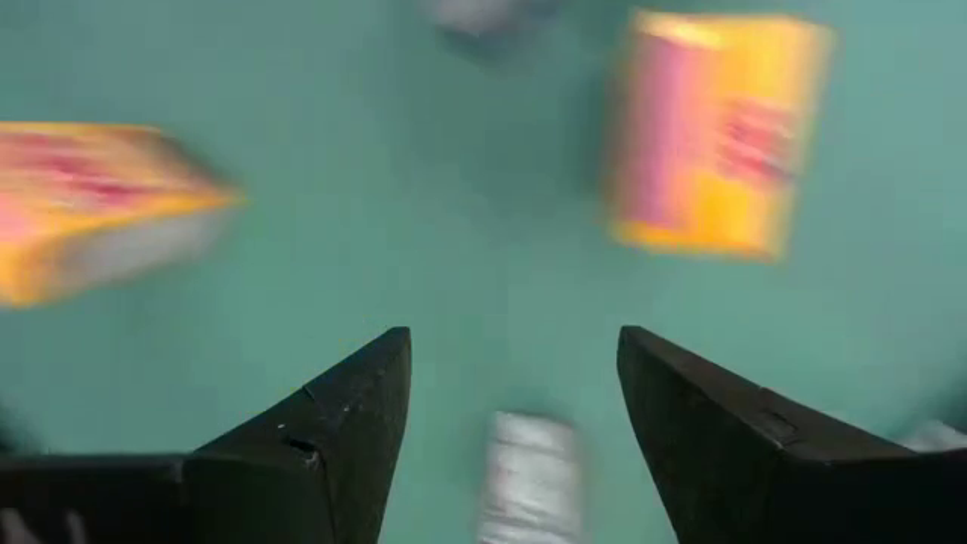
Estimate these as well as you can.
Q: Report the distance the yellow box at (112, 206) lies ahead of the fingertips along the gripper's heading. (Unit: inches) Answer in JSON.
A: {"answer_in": 5.3}
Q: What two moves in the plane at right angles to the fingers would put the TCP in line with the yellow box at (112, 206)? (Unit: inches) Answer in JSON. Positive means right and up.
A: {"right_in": -7.4, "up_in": 0.1}
